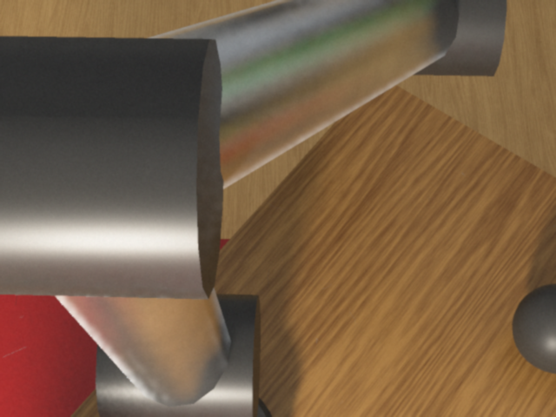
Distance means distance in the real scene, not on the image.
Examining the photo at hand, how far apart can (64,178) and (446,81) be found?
4.711ft

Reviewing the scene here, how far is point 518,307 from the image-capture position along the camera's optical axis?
2.030ft

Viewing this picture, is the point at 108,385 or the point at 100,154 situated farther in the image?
the point at 108,385

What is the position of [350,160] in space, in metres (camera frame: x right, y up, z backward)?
(0.053, 0.035, -0.719)

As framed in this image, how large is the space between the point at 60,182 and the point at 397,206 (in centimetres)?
50.4

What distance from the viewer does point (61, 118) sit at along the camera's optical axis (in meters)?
0.213

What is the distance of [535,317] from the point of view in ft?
1.967

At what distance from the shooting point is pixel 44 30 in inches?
65.69

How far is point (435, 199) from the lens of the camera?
0.701 m

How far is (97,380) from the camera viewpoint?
43.5cm

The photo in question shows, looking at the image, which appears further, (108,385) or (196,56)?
(108,385)

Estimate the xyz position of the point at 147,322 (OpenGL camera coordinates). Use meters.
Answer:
(-0.040, -0.035, -0.301)

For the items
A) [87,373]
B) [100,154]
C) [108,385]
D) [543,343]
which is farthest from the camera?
[87,373]

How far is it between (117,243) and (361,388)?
0.437 metres

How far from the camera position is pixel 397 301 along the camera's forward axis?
66.1cm

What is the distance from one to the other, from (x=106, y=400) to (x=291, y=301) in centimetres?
24.1

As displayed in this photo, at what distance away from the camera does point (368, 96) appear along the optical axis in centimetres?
37.4

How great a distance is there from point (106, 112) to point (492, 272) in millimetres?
497

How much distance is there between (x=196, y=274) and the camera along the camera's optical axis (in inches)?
8.80

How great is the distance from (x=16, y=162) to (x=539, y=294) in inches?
17.97

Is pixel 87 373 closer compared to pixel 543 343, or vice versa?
pixel 543 343

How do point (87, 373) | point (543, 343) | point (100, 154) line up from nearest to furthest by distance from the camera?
1. point (100, 154)
2. point (543, 343)
3. point (87, 373)

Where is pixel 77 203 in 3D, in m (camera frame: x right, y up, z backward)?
(-0.044, 0.001, -0.214)
